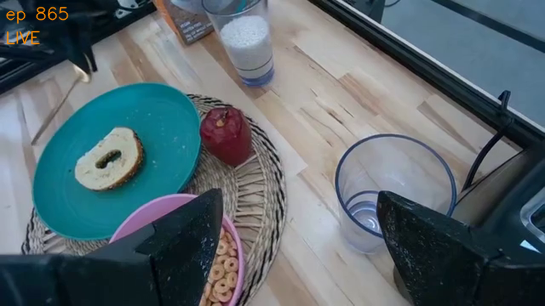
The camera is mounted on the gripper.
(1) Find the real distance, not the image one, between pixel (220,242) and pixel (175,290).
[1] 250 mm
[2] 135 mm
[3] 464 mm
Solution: [1] 250 mm
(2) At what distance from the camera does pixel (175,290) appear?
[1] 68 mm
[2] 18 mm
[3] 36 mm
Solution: [1] 68 mm
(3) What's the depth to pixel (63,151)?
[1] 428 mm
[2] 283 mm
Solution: [1] 428 mm
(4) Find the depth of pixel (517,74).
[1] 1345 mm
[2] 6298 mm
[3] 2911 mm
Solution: [1] 1345 mm
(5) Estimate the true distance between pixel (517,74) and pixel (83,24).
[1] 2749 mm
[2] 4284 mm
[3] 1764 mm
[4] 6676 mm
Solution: [3] 1764 mm
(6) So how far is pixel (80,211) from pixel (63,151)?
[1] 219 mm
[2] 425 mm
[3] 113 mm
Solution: [3] 113 mm
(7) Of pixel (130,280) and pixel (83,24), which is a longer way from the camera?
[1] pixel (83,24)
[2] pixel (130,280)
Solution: [1] pixel (83,24)
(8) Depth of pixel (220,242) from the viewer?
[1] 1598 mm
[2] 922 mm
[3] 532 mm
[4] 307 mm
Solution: [4] 307 mm
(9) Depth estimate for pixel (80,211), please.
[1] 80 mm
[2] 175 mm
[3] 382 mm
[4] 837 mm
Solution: [3] 382 mm
